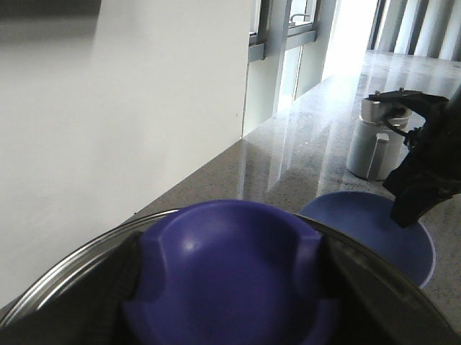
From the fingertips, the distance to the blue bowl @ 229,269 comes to 1 cm.
